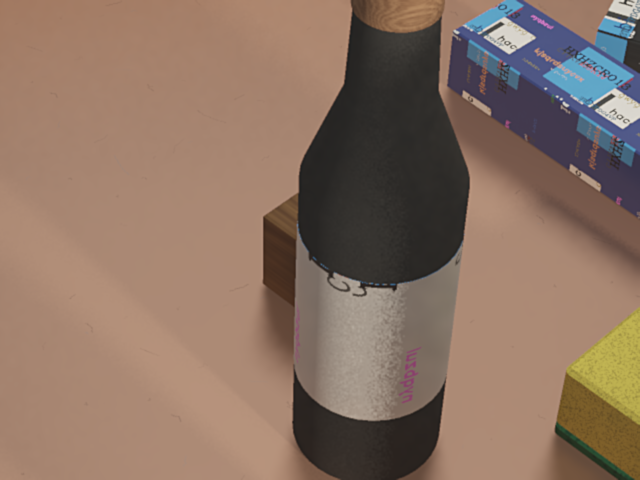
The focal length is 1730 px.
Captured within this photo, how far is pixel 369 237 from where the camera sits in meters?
0.584

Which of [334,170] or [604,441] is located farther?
[604,441]

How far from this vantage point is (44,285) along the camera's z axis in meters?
0.751

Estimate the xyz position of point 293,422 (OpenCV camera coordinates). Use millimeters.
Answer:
(-11, 73, 693)

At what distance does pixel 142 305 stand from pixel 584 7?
304 millimetres

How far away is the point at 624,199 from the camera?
791mm

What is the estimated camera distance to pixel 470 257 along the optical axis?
2.528 feet

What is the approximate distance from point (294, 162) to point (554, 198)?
0.122 m

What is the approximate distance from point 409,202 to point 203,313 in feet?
0.615

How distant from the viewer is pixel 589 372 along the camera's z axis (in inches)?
26.46

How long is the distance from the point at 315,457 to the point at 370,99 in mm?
180

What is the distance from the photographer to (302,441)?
68.6cm

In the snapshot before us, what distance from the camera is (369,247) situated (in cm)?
58.7

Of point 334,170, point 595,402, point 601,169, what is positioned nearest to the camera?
point 334,170

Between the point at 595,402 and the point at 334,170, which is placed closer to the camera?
the point at 334,170

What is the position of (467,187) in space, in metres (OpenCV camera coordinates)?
(0.051, -0.018, 0.599)

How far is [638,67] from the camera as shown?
0.851 metres

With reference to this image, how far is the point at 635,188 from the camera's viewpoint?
78.2 cm

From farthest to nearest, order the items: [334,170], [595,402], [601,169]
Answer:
1. [601,169]
2. [595,402]
3. [334,170]

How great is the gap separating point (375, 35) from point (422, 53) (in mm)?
17

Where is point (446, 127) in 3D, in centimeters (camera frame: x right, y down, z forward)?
(4.3, -3.8, 58.1)

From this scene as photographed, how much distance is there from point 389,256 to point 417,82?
6.6cm

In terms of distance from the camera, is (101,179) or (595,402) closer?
(595,402)
